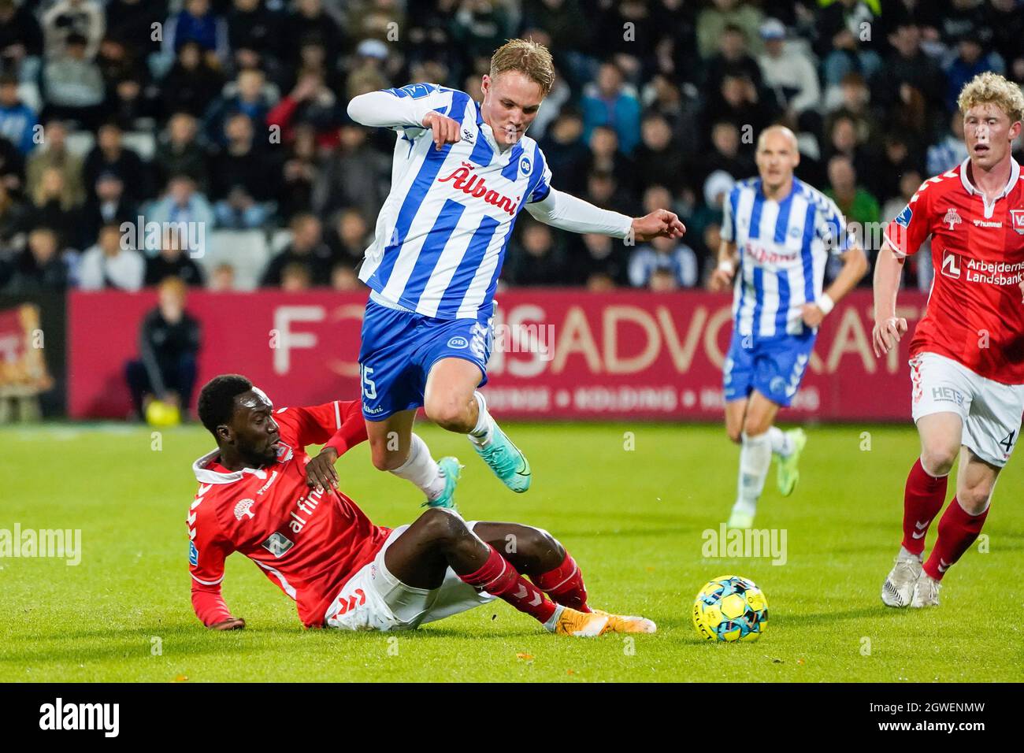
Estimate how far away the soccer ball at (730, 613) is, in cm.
585.5
